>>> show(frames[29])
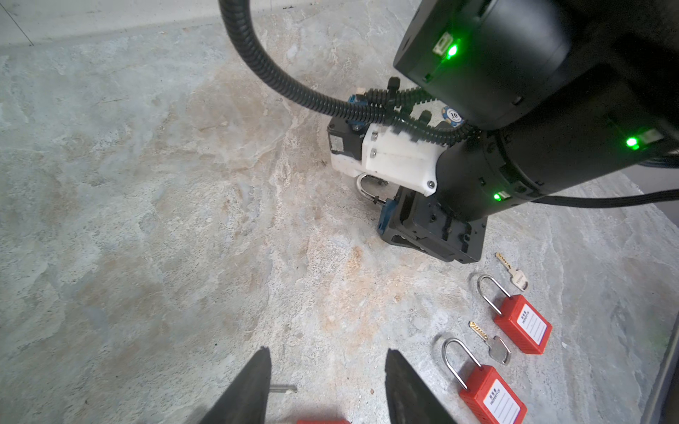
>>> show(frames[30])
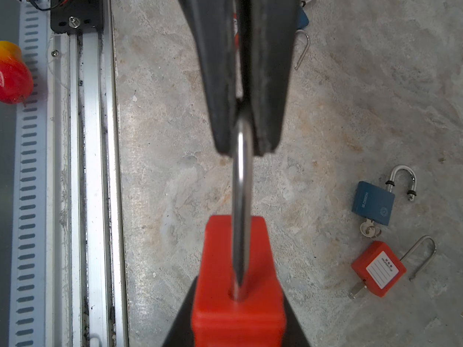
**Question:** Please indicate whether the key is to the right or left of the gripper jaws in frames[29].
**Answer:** right

